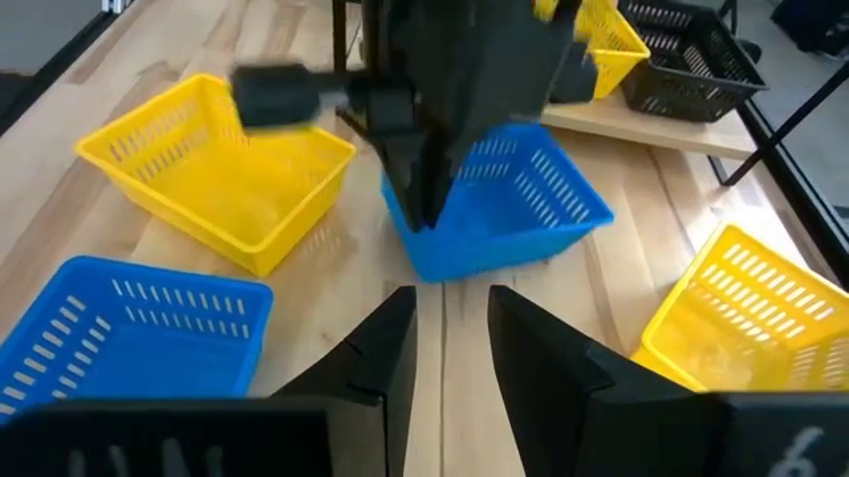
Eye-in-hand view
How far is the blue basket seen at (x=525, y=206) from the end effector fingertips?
280 mm.
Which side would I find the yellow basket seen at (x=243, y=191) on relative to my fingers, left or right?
Going by the photo, left.
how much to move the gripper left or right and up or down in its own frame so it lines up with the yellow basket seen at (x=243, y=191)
To center the yellow basket seen at (x=243, y=191) on the tool axis, the gripper moves 151 mm to the left and 32 mm down.
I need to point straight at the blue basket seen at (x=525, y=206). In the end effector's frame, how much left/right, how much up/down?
The sideways and vertical offset from the gripper's axis to the blue basket seen at (x=525, y=206) is 79 mm to the right and 51 mm down.
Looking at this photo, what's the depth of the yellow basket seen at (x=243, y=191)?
342 mm.
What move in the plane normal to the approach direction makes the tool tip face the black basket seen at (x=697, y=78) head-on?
Correction is 224 mm to the right and 52 mm up.
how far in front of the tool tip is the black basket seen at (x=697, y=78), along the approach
Approximately 295 mm.
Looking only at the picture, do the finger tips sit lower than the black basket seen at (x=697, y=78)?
Yes.
